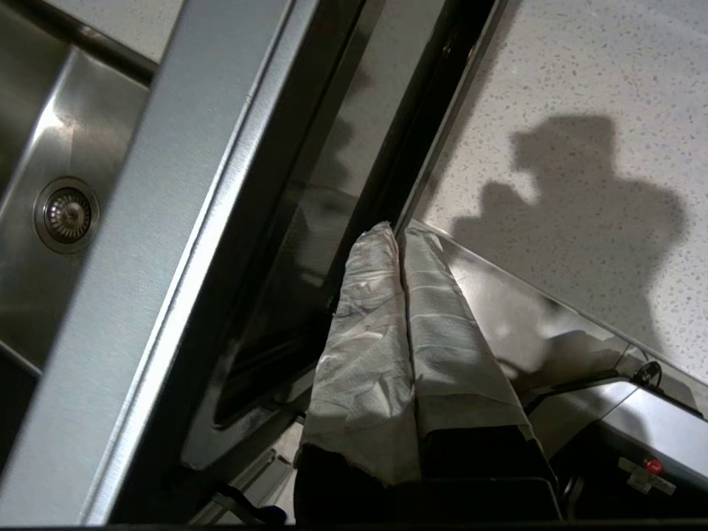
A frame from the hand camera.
d(pixel 504,318, pixel 556,96) (metres) ... 0.91
direct distance pixel 562,64–pixel 515,186 (metres) ... 0.10
pixel 555,359 z-depth (metres) ... 1.19
